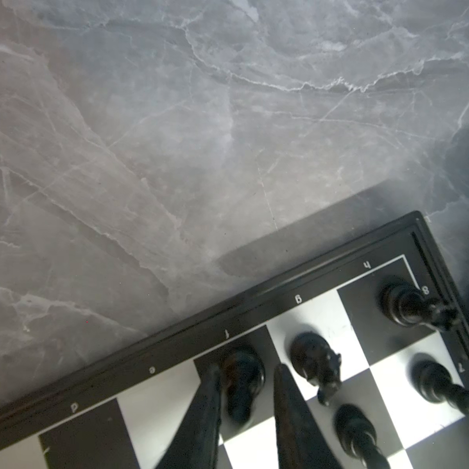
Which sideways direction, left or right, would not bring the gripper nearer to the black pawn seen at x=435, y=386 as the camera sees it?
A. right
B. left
B.
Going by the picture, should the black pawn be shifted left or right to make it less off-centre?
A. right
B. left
B.
